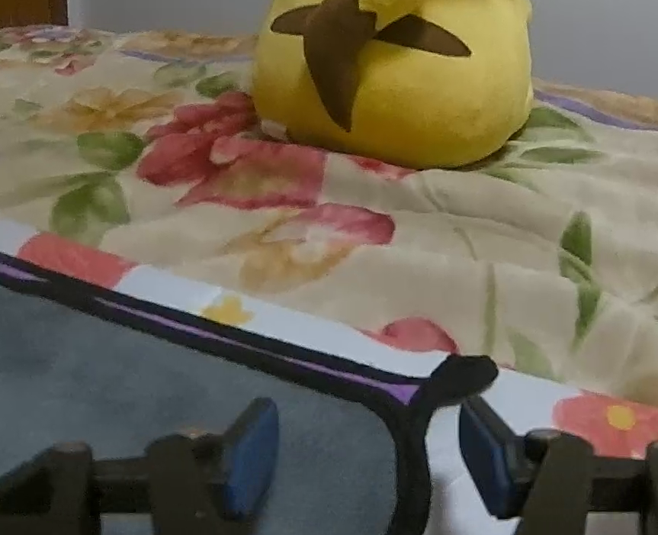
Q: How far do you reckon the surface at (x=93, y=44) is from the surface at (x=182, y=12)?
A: 90.6cm.
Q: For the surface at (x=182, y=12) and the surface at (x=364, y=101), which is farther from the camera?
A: The surface at (x=182, y=12).
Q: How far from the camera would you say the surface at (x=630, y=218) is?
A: 37.9cm.
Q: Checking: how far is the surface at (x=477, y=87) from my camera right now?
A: 39.5cm.
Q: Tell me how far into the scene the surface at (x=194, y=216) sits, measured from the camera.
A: 35.9cm.
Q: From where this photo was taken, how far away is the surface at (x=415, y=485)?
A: 16.4cm.
